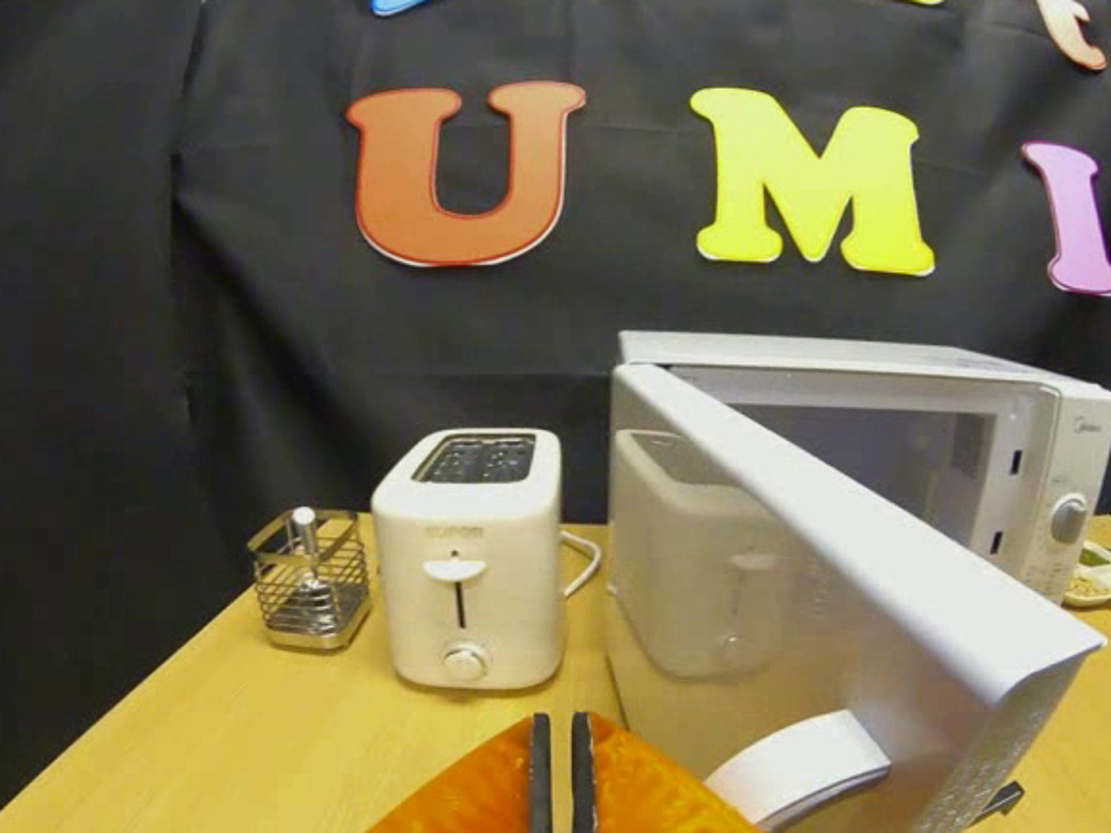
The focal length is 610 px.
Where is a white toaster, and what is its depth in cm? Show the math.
Position in the image: (471, 492)
Edge pixels: (378, 562), (558, 557)
Span in the image = sqrt((558 - 378)^2 + (562 - 557)^2) = 180 px
Actual span ≈ 11.3 cm
Depth = focal length * actual span / span in the image = 610 * 11.3 / 180 = 38.3 cm
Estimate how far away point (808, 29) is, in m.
0.623
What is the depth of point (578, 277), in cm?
70.9
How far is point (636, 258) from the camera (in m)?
0.708
